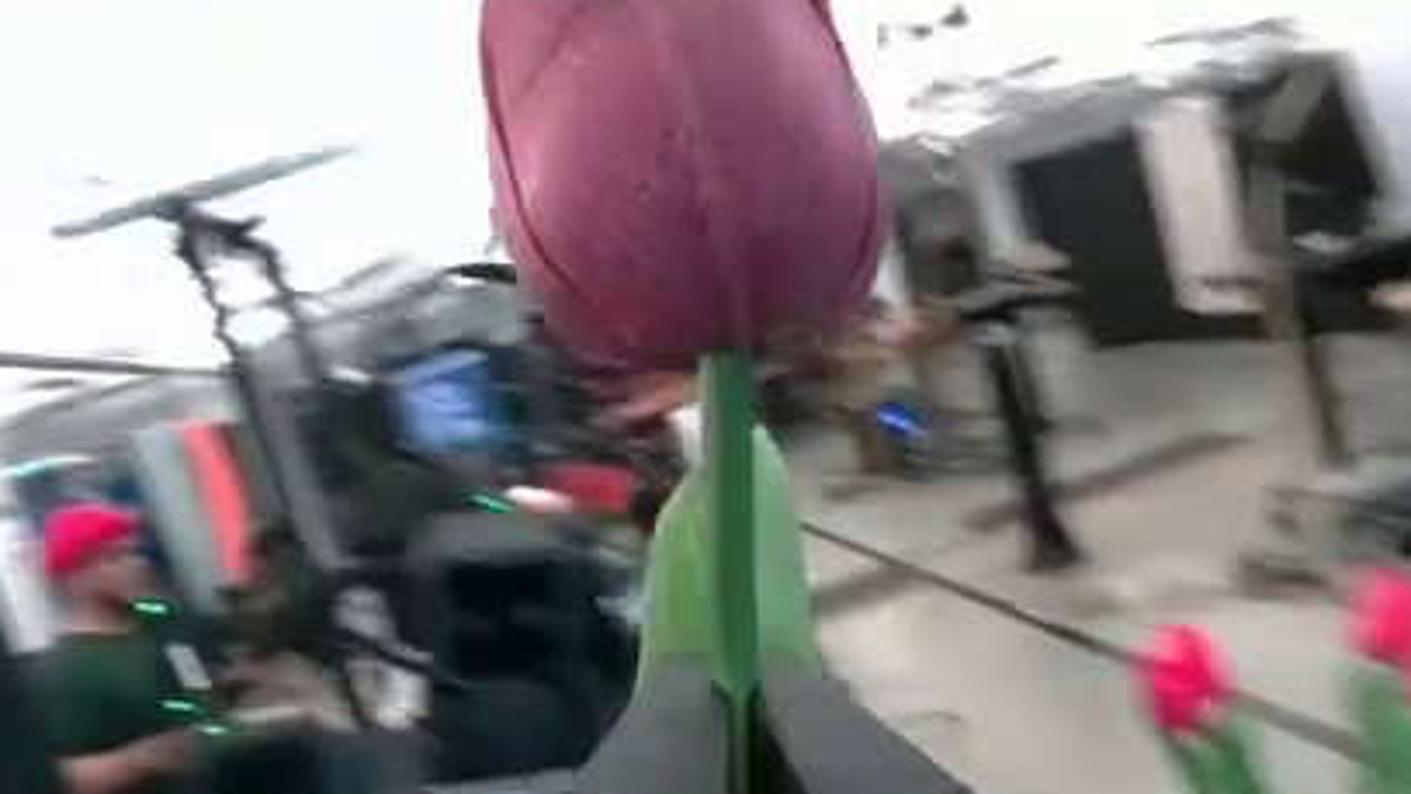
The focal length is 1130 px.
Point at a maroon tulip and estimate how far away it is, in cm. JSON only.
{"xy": [695, 216], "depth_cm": 9.4}
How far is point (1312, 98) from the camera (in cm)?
359.1
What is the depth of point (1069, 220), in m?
4.914
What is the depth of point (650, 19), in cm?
9.4
